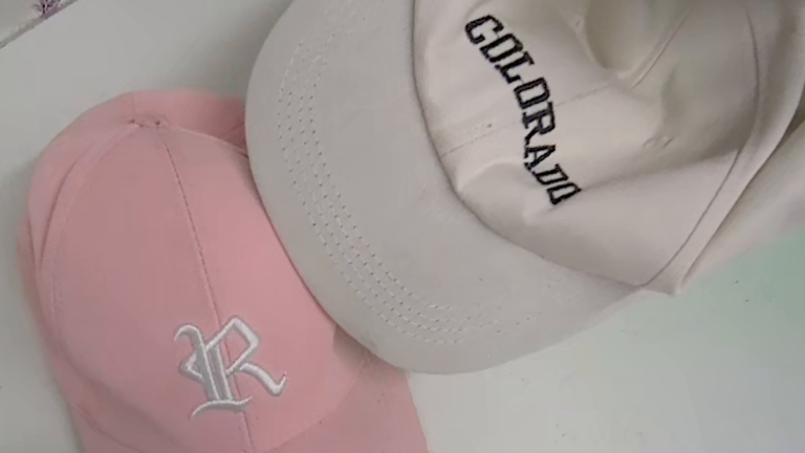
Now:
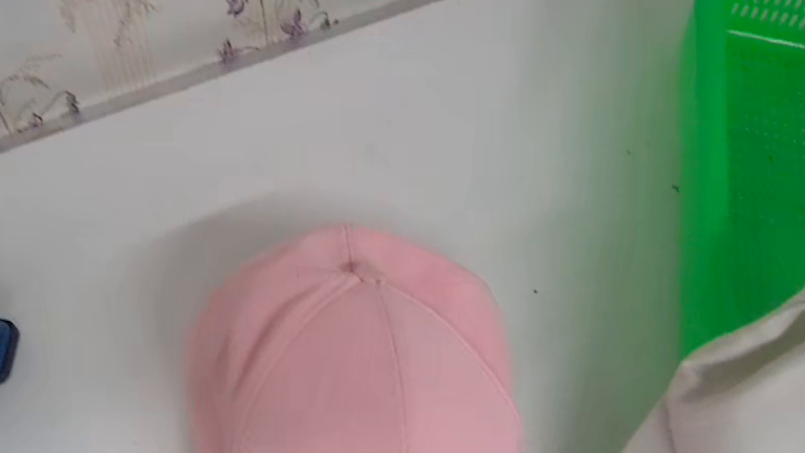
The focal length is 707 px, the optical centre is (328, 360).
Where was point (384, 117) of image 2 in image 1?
[201, 19]
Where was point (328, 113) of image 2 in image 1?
[146, 30]
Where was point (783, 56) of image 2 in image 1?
out of view
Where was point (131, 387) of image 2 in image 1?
out of view
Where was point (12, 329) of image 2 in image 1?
out of view
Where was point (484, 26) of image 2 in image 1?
out of view
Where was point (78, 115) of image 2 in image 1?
out of view
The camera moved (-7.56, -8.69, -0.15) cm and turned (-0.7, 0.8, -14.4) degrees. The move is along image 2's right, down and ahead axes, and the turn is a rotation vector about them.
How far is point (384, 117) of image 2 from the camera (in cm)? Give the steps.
In image 1: (201, 19)
Lens distortion: small, but non-square pixels can throw off triangulation
Depth ≈ 49.5 cm
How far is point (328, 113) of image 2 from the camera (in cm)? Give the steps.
In image 1: (146, 30)
Lens distortion: small, but non-square pixels can throw off triangulation
Depth ≈ 49.3 cm
